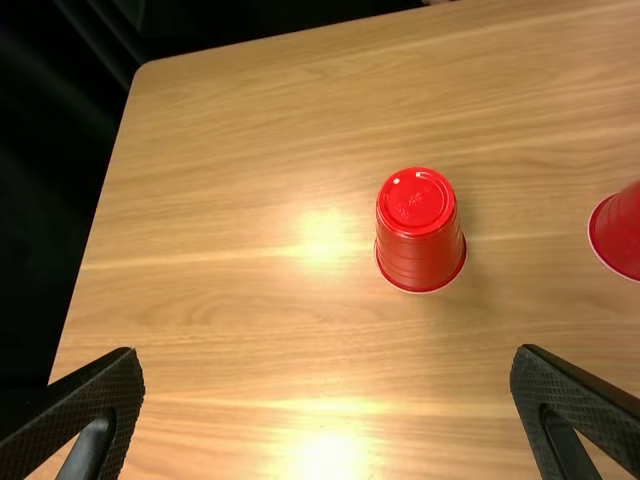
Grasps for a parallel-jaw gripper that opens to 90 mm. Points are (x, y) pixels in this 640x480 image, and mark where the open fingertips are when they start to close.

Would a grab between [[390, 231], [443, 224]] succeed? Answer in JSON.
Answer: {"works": false, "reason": "too_narrow"}

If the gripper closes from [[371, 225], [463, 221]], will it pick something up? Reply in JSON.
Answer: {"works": true}

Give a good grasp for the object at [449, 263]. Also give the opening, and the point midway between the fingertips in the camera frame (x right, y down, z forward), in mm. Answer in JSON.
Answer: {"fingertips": [[367, 230], [467, 225]], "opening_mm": 84, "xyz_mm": [80, -9, 336]}

